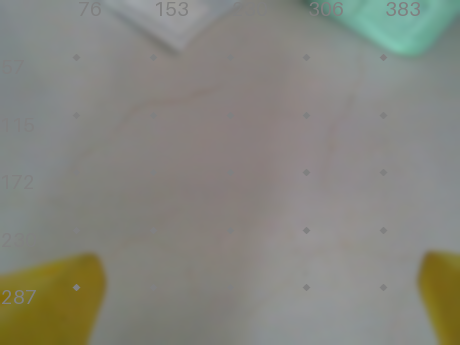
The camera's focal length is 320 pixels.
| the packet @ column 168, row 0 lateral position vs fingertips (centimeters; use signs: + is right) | -9 |
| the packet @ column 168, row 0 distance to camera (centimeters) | 30 |
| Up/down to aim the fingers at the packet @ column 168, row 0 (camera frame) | up |
